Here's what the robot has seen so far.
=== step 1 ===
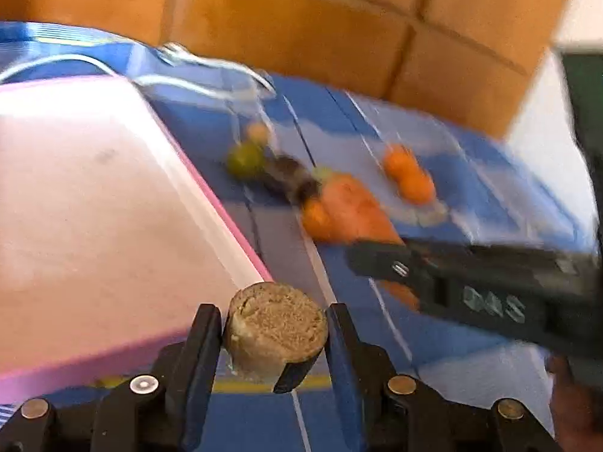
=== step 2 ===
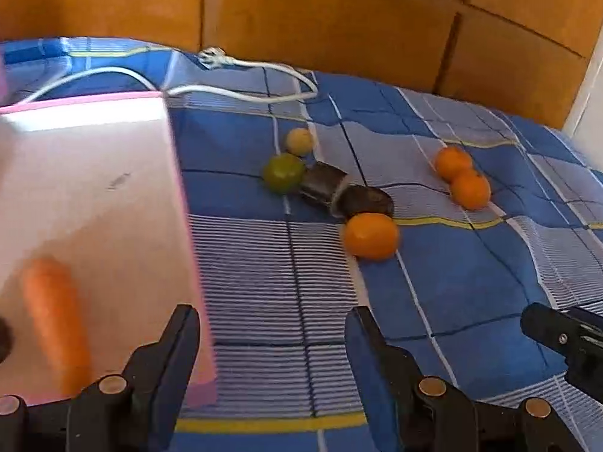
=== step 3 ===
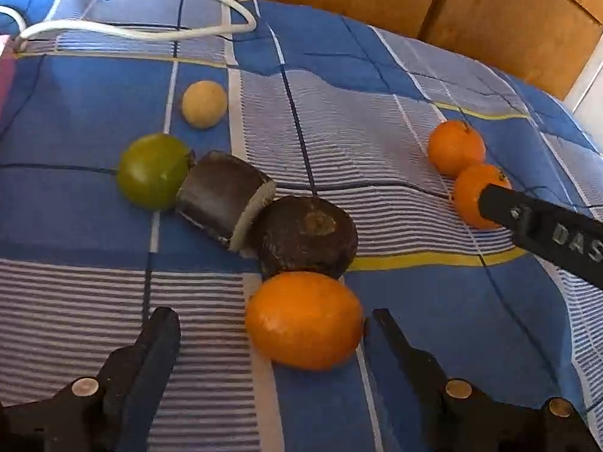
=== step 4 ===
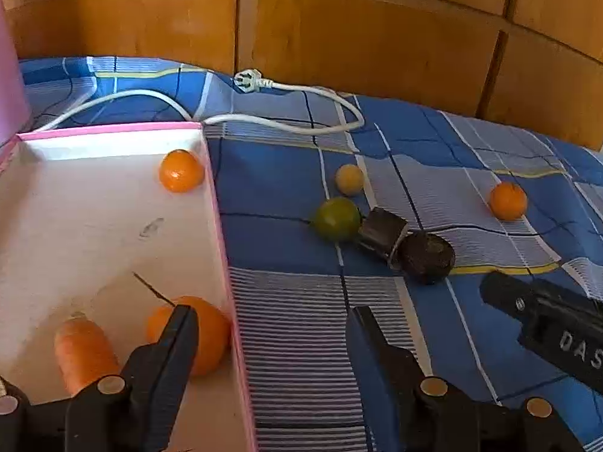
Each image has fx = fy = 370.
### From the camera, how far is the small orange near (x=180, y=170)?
About 273 mm.

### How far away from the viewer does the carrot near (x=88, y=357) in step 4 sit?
About 143 mm.

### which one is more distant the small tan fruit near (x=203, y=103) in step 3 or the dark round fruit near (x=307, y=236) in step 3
The small tan fruit.

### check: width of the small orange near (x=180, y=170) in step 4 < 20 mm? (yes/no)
No.

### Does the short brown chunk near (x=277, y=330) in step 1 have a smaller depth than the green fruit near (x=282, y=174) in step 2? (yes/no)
Yes.

